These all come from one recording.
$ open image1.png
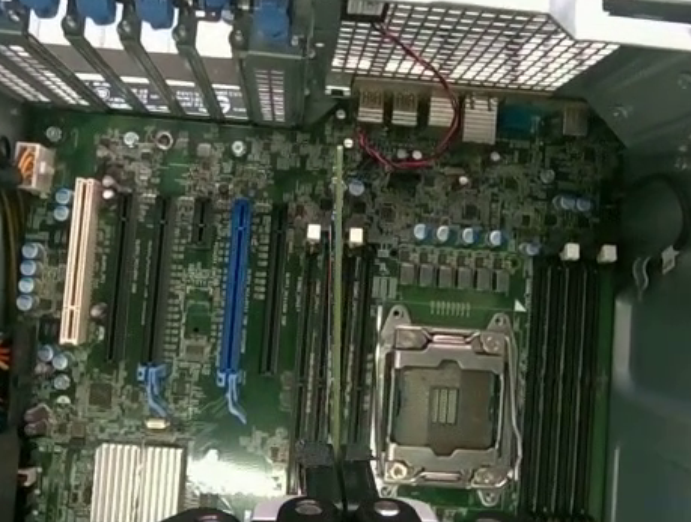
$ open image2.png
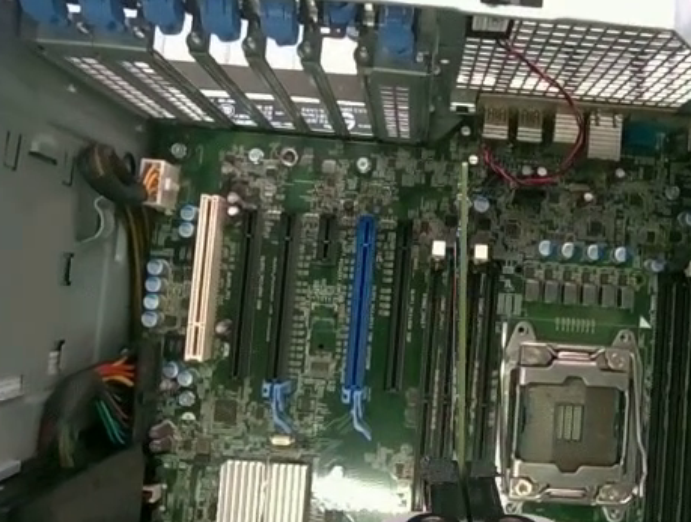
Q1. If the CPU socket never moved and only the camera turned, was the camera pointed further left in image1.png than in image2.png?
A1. no

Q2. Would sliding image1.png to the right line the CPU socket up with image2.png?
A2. yes

